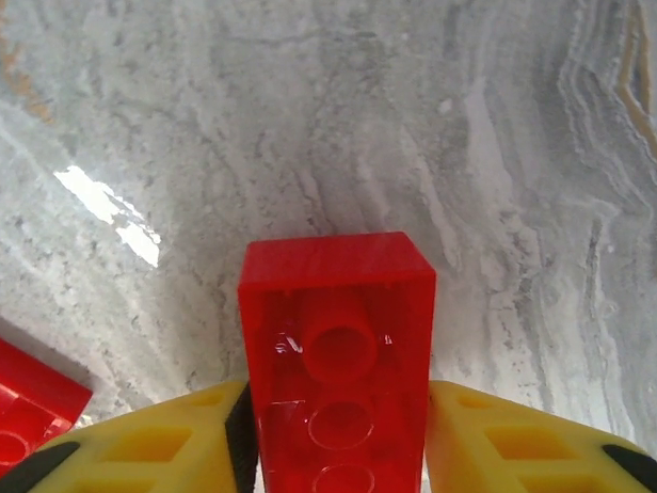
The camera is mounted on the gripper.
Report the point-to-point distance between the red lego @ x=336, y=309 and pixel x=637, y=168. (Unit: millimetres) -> 74
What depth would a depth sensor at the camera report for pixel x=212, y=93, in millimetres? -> 75
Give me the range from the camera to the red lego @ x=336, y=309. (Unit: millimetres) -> 68
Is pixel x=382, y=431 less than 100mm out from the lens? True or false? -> True
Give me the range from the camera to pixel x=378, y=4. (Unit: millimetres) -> 73
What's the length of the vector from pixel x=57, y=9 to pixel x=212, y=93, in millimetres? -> 27
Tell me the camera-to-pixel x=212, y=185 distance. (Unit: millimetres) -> 81
